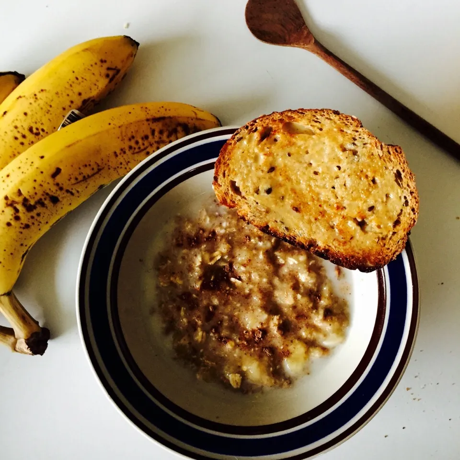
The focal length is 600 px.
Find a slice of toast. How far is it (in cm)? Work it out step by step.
Pixel: (320, 186)
Edges: (224, 146), (414, 224)
Size in pixels = √((414 − 224)² + (224 − 146)²) = 205 px
Actual size ≈ 12.6 cm
Depth = focal length × actual size / size in pixels = 600 × 12.6 / 205 = 36.9 cm
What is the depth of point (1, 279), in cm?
39.1
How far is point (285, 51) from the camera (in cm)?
42.1
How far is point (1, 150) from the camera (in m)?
0.391
